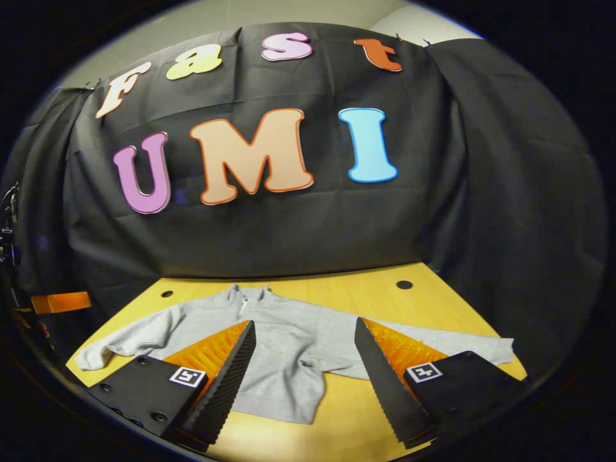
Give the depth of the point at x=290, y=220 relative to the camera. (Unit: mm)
637 millimetres.
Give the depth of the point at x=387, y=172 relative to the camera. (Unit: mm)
614 millimetres.
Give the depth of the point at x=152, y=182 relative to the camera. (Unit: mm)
545 millimetres.
